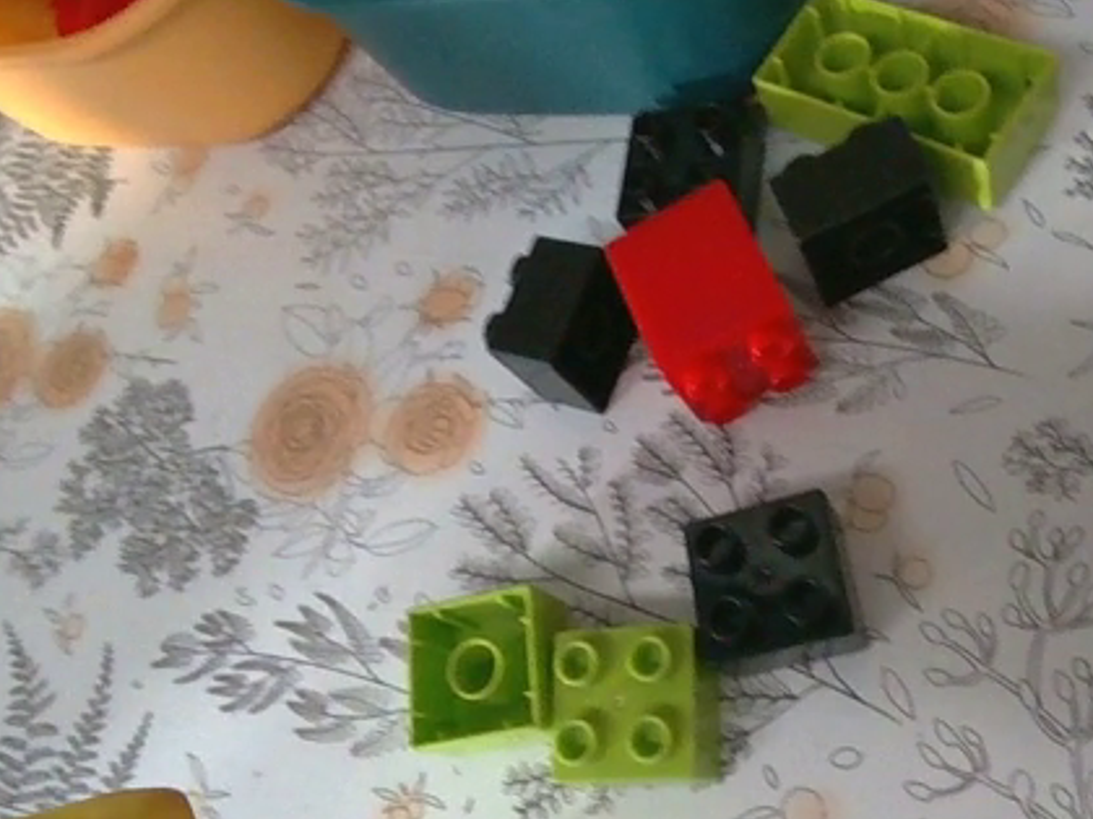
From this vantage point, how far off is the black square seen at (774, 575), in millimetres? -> 208 millimetres.
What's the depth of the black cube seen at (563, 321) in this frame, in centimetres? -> 23.3 centimetres.
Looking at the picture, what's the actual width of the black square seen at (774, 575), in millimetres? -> 32 millimetres.
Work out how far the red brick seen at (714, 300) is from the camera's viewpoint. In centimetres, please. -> 22.1 centimetres.
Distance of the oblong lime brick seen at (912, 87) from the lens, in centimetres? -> 24.6 centimetres.
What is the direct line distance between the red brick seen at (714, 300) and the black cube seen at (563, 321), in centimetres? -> 3.6 centimetres.
